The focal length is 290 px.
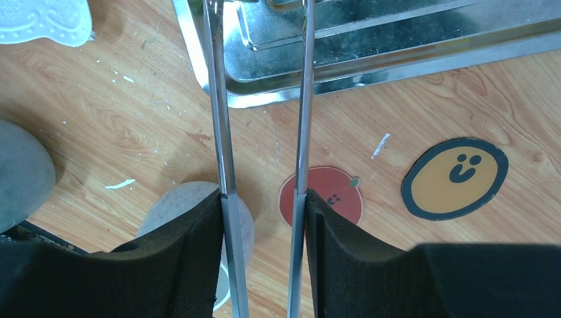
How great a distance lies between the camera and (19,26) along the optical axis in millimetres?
204

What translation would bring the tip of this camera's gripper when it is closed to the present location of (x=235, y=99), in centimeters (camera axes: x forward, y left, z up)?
(8.1, 2.9, 6.6)

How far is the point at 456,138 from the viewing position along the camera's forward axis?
24.1 cm

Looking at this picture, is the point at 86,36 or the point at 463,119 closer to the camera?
the point at 86,36

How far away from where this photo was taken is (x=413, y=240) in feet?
0.949

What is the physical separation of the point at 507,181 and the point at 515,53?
116mm

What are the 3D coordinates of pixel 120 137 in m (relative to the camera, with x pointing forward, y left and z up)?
(0.258, 0.143, 0.018)

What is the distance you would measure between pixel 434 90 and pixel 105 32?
0.263 metres

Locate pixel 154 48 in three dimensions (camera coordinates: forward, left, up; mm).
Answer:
(223, 97, 86)

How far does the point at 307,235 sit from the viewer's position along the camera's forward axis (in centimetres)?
12.9

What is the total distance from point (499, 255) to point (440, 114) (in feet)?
0.757

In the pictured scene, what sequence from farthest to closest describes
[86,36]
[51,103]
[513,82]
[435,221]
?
[435,221]
[51,103]
[513,82]
[86,36]

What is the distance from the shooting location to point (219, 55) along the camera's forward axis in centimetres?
12.4

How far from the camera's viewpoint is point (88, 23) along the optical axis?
0.196 m

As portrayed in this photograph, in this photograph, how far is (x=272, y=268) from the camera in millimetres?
317

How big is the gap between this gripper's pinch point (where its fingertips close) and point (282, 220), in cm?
14.5

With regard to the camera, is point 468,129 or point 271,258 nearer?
point 468,129

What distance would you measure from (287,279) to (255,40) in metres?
0.253

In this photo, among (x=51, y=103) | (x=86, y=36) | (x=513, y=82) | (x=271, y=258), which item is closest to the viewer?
(x=86, y=36)

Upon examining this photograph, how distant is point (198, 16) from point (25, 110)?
185 millimetres

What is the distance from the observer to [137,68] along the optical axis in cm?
23.0

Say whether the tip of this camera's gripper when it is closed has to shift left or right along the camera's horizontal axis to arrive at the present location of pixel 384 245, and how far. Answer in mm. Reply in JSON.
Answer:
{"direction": "right", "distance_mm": 35}

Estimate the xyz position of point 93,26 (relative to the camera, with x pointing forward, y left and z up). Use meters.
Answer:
(0.218, 0.143, 0.102)

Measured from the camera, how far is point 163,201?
0.227m

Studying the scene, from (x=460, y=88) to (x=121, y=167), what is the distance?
30.5 centimetres

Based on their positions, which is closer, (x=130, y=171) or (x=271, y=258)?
(x=130, y=171)

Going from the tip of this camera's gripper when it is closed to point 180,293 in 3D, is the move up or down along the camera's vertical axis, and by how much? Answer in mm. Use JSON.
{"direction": "down", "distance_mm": 18}
